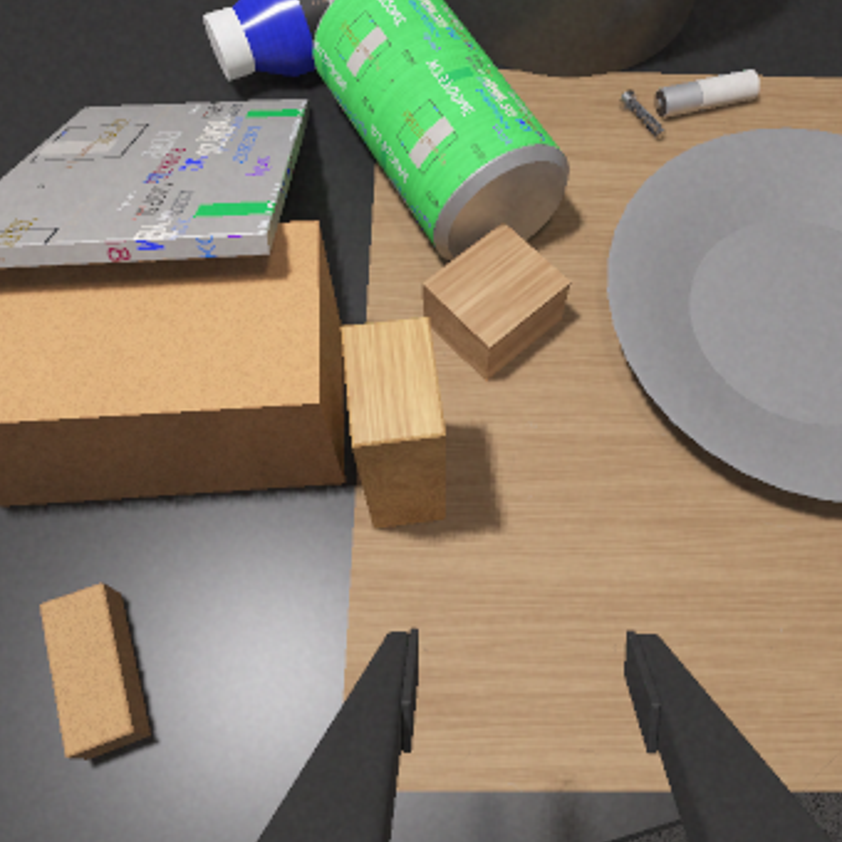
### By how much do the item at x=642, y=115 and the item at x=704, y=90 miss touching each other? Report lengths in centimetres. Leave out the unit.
0.5

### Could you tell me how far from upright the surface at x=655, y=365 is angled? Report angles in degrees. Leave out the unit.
64

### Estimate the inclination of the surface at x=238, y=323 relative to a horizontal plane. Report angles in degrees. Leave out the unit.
0

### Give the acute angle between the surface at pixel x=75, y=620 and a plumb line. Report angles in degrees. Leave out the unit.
90

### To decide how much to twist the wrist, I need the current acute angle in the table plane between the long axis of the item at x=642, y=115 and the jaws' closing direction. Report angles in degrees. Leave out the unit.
56

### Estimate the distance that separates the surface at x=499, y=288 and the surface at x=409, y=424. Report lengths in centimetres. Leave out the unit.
10.7

